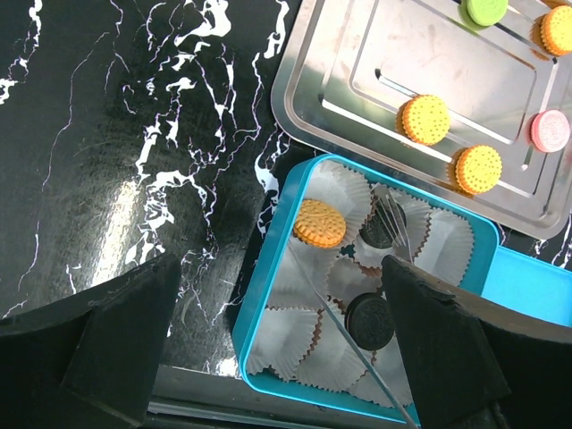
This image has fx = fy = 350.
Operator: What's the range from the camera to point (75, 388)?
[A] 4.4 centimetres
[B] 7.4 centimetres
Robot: B
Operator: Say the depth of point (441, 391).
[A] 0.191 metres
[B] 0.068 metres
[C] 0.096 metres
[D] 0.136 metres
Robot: C
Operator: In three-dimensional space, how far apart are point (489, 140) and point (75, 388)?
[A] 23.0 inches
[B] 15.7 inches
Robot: B
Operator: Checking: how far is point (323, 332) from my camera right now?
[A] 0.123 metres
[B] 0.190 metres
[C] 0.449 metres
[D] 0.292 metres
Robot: D
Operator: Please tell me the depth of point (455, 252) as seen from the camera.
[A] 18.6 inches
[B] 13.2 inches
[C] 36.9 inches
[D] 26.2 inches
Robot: B
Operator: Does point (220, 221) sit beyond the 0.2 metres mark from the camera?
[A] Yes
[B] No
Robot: A
